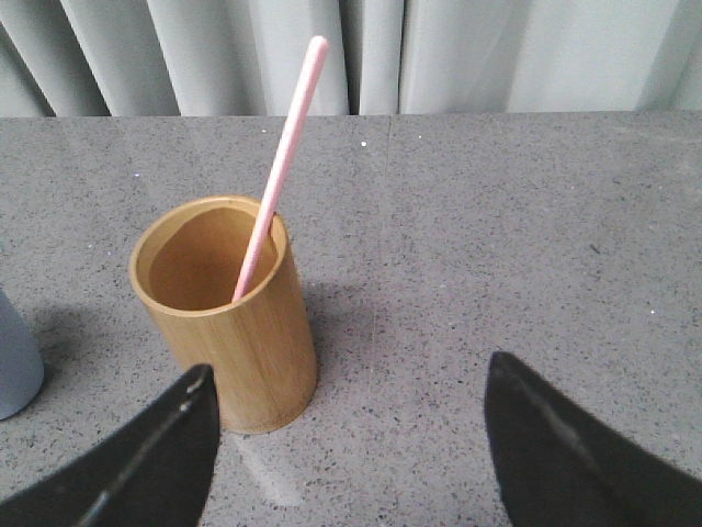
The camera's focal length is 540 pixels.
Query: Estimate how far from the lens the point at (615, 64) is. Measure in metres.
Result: 0.523 metres from the camera.
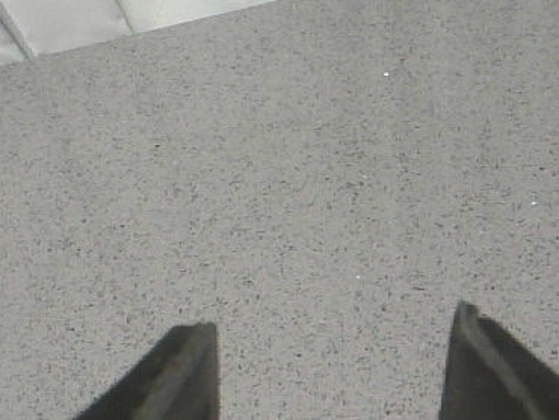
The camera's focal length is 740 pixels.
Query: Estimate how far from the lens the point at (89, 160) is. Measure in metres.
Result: 0.564 metres from the camera.
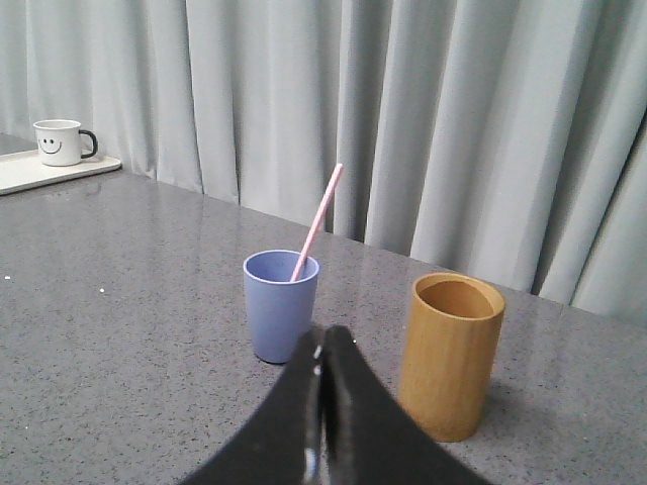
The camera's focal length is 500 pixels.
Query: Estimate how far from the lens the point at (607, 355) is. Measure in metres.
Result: 0.593 metres from the camera.
